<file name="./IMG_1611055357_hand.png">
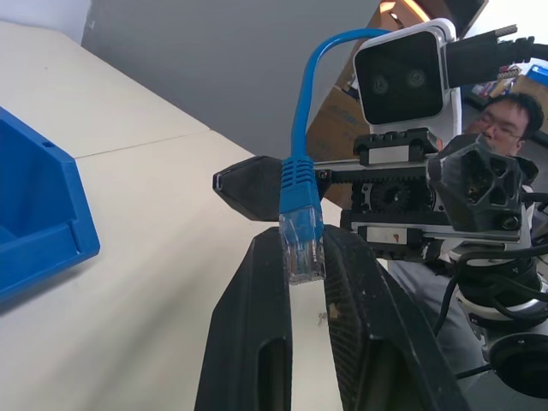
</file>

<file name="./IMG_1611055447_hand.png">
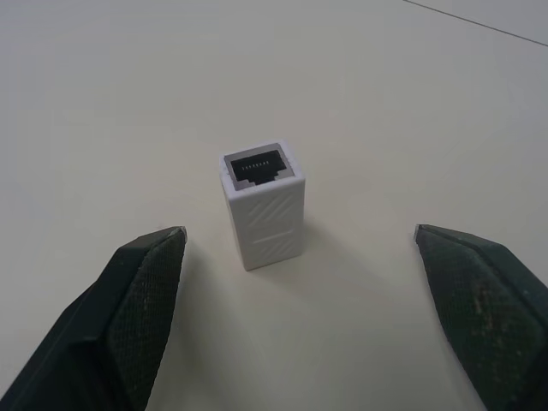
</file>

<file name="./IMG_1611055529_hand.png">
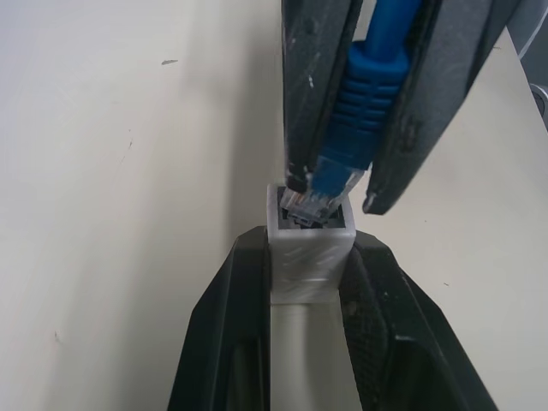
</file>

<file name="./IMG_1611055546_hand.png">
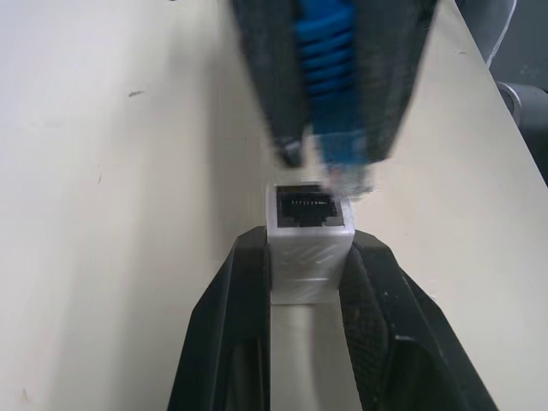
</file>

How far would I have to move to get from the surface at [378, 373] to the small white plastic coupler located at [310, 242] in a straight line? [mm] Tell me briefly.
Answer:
About 31 mm.
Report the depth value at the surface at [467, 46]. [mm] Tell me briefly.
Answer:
About 194 mm from the camera.
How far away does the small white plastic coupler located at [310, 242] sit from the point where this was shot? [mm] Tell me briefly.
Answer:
Around 80 mm.
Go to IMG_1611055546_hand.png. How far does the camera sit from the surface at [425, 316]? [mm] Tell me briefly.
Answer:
63 mm from the camera.
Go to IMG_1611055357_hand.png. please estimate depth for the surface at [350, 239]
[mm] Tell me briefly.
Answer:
Roughly 85 mm from the viewpoint.
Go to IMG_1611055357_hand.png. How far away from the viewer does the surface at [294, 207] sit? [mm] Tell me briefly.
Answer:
Maybe 101 mm.
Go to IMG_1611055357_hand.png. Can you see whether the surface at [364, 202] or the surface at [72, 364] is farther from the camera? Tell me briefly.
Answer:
Probably the surface at [72, 364].
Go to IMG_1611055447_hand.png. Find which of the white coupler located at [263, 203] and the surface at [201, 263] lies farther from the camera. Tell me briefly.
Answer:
Looks like the surface at [201, 263].
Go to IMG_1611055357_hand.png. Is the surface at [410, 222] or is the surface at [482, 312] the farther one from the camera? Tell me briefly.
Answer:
The surface at [482, 312] is the farther one.
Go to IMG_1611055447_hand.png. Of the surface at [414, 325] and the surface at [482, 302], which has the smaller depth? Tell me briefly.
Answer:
That would be the surface at [482, 302].
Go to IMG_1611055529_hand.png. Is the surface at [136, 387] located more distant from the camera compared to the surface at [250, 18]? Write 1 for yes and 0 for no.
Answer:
0
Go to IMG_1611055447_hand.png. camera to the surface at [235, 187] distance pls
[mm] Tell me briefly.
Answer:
85 mm.
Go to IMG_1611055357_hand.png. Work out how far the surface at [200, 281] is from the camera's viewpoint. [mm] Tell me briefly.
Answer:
It's 309 mm away.
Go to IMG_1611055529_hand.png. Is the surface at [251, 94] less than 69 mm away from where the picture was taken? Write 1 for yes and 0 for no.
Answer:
0
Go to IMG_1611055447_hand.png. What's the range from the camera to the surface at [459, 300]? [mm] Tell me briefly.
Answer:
About 75 mm from the camera.
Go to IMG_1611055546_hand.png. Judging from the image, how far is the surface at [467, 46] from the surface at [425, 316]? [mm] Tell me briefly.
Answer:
Somewhere around 193 mm.
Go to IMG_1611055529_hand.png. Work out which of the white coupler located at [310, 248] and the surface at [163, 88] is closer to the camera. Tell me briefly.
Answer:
The nearer one is the white coupler located at [310, 248].
